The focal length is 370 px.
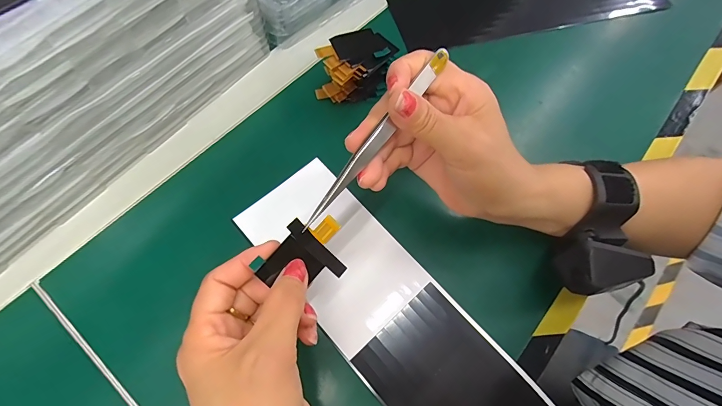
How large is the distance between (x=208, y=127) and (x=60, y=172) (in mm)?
109

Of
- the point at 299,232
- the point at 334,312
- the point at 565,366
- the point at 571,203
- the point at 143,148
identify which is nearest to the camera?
the point at 299,232

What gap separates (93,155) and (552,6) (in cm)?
49.1

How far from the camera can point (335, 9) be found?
406 millimetres

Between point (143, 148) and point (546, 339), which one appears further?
point (143, 148)

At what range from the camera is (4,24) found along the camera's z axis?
0.199 metres

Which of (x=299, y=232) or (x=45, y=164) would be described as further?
(x=45, y=164)

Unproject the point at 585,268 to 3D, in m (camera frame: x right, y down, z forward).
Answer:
(0.138, 0.040, 0.229)

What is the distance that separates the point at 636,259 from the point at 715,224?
0.196ft

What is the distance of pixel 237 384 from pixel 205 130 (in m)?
0.226

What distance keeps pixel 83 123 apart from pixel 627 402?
1.419 feet

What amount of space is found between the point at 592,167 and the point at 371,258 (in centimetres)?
16.5

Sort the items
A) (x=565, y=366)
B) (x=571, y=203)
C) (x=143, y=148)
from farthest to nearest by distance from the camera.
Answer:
(x=565, y=366)
(x=143, y=148)
(x=571, y=203)

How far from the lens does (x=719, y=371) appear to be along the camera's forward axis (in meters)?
0.222

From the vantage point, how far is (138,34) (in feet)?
0.810

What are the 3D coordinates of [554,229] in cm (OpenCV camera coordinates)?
(13.8, 1.9, 26.5)

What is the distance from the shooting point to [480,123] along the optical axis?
21.2 cm

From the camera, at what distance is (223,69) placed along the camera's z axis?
1.069 feet

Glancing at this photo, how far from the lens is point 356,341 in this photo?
259mm

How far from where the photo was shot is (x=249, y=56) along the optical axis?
34.2 centimetres

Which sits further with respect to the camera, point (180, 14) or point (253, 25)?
point (253, 25)

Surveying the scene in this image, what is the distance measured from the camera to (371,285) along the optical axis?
27.8 cm

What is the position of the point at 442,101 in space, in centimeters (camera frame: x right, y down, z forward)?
(4.9, -6.1, 22.4)
